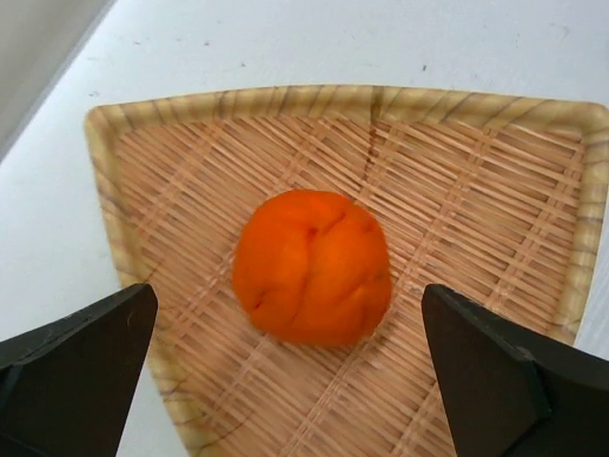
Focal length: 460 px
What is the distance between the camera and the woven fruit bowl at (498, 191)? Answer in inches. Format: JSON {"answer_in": 8.2}
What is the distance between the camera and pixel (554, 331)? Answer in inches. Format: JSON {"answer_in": 7.3}
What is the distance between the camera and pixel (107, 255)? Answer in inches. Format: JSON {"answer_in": 10.5}
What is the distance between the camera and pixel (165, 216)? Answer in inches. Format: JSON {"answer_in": 8.9}
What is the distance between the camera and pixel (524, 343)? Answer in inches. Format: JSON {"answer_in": 3.6}
